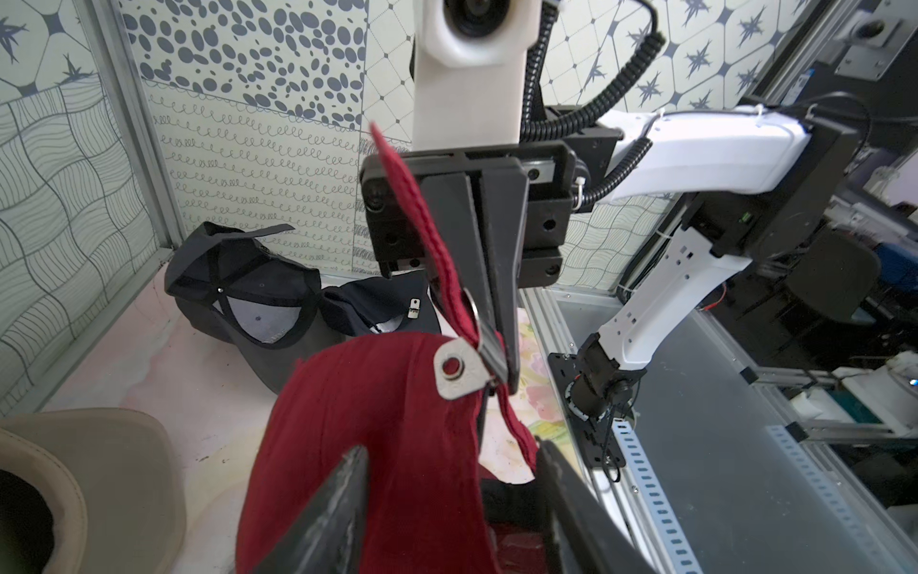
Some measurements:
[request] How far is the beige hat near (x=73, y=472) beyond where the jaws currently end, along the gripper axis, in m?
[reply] Approx. 0.129m.
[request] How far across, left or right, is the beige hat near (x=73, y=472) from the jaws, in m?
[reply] 0.351m left.
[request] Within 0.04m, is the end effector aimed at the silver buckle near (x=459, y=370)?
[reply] Yes.
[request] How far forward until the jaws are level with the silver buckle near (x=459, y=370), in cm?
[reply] Approx. 1.1cm.
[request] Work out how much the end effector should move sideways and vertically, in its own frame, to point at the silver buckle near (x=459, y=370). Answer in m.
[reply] 0.002m right, 0.023m up.
